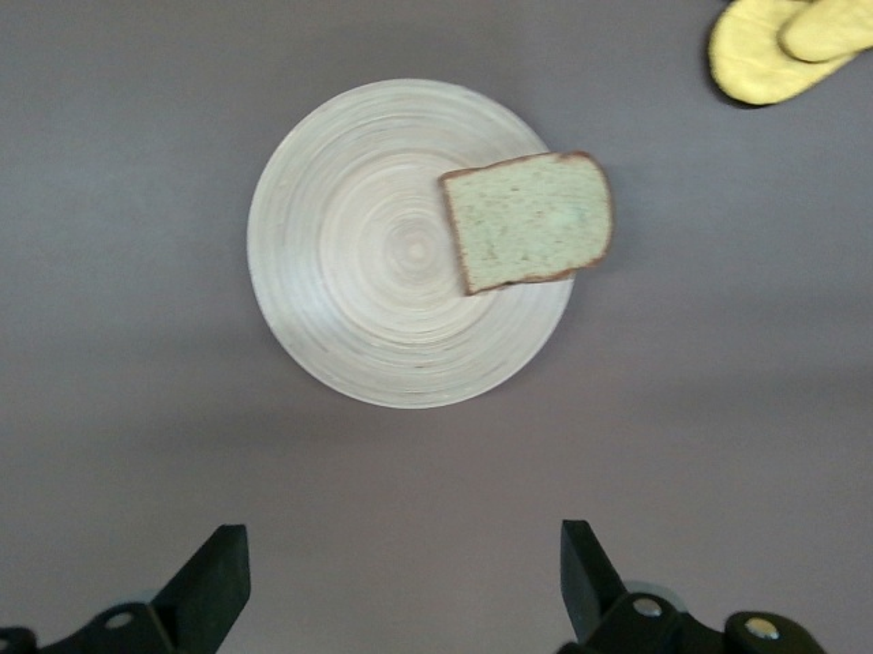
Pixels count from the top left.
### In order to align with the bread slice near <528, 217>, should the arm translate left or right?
right

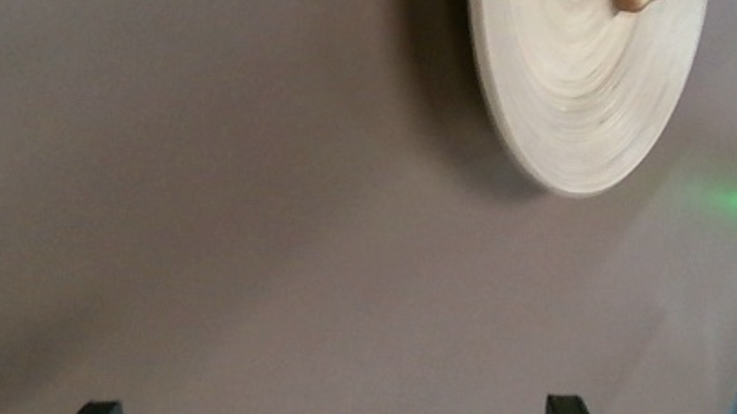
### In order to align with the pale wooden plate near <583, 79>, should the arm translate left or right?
right

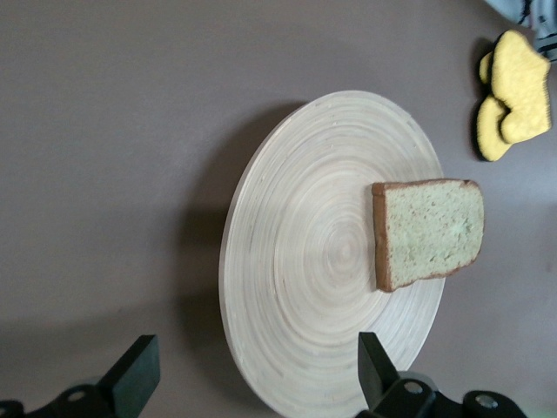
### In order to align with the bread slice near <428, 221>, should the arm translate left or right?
right

